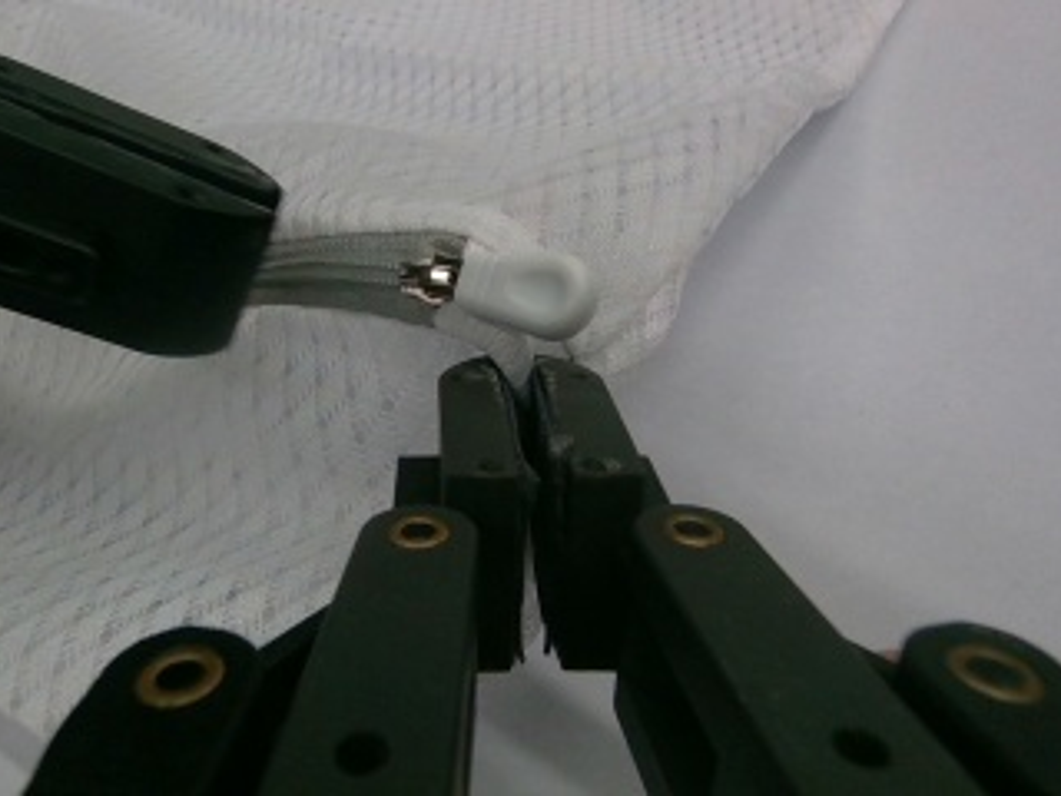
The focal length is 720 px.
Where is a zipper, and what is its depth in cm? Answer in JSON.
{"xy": [392, 273], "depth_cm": 10.2}
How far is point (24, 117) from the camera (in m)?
0.086
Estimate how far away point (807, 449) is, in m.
0.146
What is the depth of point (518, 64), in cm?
23.6
